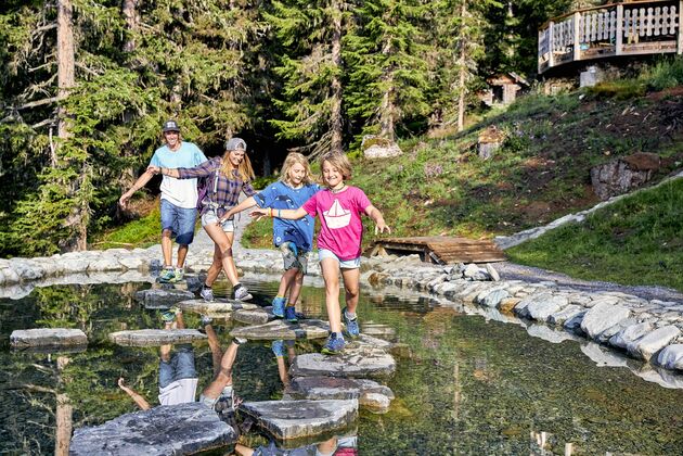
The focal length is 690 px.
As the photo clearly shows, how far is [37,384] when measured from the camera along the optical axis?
4.95m

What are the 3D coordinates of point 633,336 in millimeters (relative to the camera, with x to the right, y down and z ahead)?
(2781, 1027, 6613)

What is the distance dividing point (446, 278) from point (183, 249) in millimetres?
4544

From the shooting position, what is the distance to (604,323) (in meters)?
7.21

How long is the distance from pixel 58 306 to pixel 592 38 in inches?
858

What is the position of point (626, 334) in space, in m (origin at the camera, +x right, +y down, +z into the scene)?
(2.73, 1.02, 6.67)

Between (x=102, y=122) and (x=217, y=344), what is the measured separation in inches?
754

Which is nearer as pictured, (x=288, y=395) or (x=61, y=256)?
(x=288, y=395)

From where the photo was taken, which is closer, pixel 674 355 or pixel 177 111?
pixel 674 355

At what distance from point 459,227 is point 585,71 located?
11346 millimetres

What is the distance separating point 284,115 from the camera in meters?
34.7

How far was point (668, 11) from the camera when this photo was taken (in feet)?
81.7

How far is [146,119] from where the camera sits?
21.9 meters

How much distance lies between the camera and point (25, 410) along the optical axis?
4.30 metres

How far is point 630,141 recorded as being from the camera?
18.3m

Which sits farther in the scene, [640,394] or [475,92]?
[475,92]

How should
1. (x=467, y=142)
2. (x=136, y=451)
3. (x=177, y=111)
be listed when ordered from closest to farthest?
(x=136, y=451)
(x=467, y=142)
(x=177, y=111)

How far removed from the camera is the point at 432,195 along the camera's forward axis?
20.1 meters

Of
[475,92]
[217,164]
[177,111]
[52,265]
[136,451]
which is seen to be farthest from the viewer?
[475,92]

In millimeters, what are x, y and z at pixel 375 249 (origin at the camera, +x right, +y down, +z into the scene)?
(809, 501, 16469)

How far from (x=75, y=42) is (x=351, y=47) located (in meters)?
13.8

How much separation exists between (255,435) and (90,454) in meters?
0.91

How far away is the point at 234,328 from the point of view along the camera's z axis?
7.38 m
